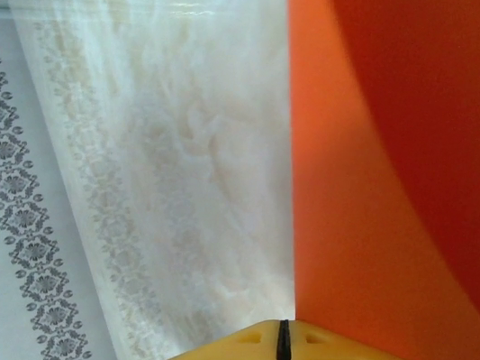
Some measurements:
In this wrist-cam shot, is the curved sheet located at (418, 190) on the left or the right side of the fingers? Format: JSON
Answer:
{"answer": "right"}
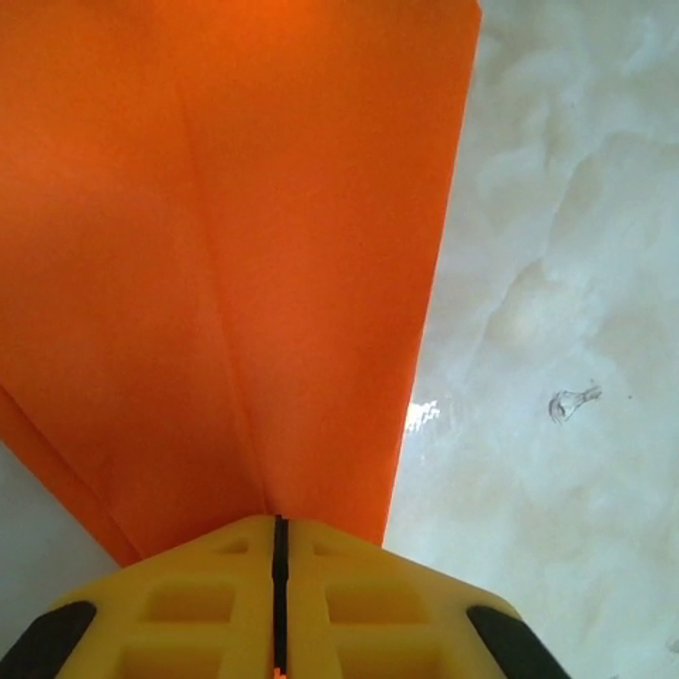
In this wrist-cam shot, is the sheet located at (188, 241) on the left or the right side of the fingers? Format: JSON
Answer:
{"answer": "left"}
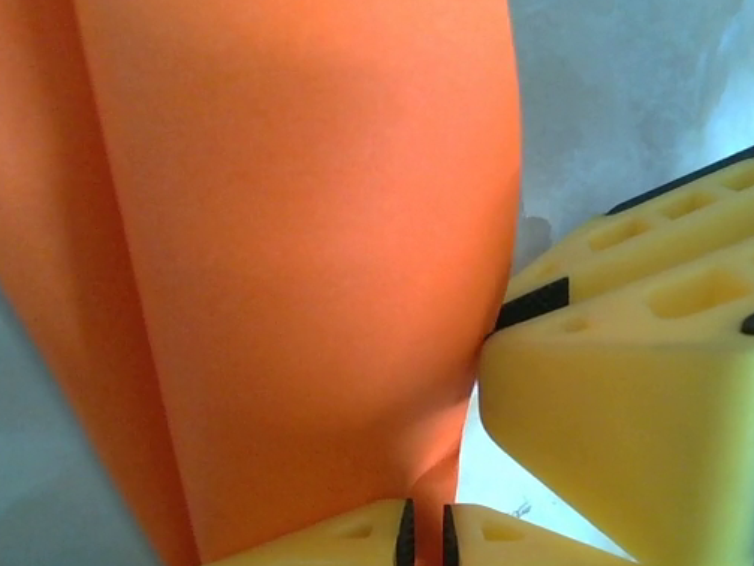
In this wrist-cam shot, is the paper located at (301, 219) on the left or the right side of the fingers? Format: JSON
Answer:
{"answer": "left"}
